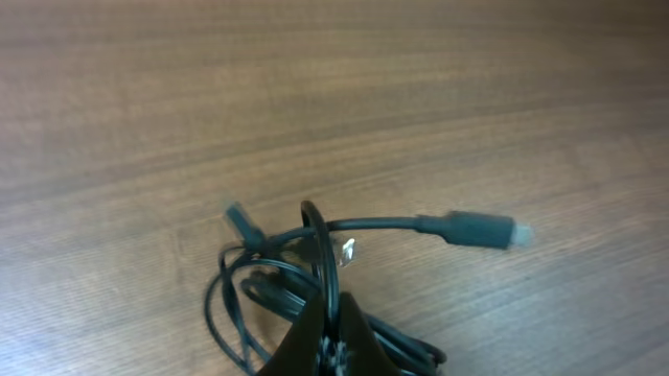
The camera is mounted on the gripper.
(1) What's the distance between the surface at (155, 69) and the surface at (623, 311)? Report lengths in metres.
Solution: roughly 0.435 m
(2) What's the distance between the surface at (624, 46) and the surface at (459, 311)? Report lengths in metres.
Solution: roughly 0.512 m
(3) What's the distance between the surface at (410, 329) and the surface at (408, 276)? Report lengths in metres.
Solution: roughly 0.036 m
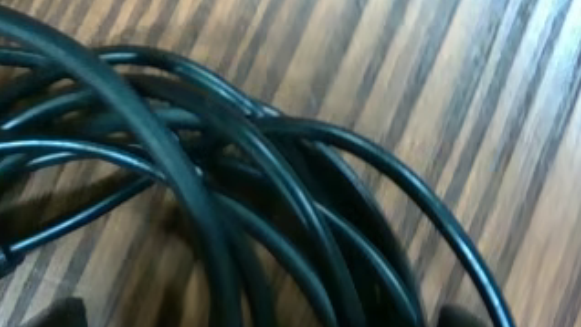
(4) What's the distance between the surface at (318, 148) and the surface at (512, 243)? Report lengths in metres.
Solution: roughly 0.045 m
(5) What's the distance between the surface at (326, 11) and the surface at (539, 159)? Report lengths in metres.
Solution: roughly 0.052 m
(6) What's the distance between the surface at (395, 39) and the surface at (320, 117)? Report lengths in metres.
Solution: roughly 0.022 m
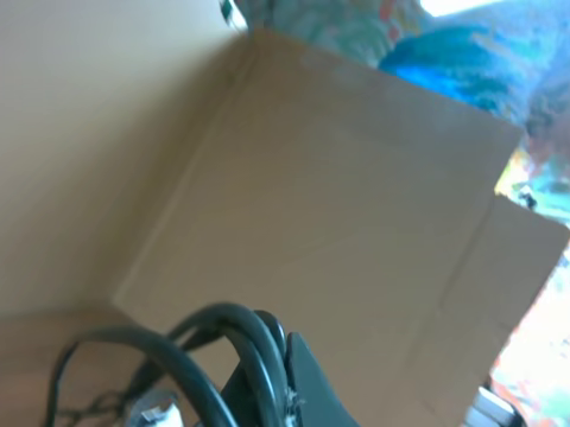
(7) What's the distance between the surface at (385, 123) and the surface at (45, 298)? Report lengths in metres.
Solution: roughly 0.805 m
(8) What's the distance between the surface at (24, 72) and the surface at (318, 78)? Report lengths in metres.
Solution: roughly 0.596 m
(9) What's the distance between the surface at (428, 355) and the surface at (444, 135)? Report lengths in metres.
Solution: roughly 0.453 m
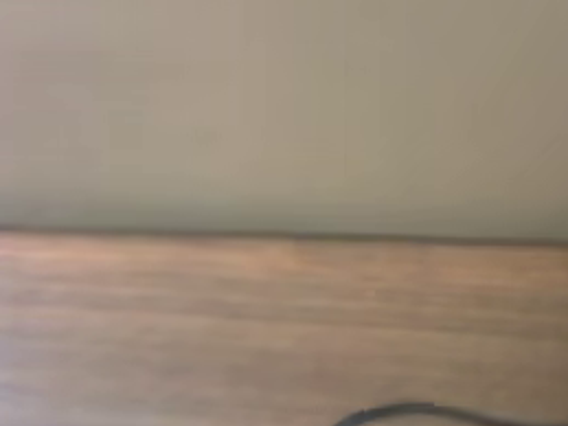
(10) What's the distance between the surface at (450, 233) and the surface at (284, 220)? Report lengths in metres.
Solution: roughly 0.083 m
(11) What's the distance between the surface at (415, 29) and the surface at (356, 1)? Report lengths in metres.
Solution: roughly 0.025 m
(12) What's the distance between the surface at (5, 77) and the surface at (47, 91)? Report lengths in metres.
Solution: roughly 0.015 m
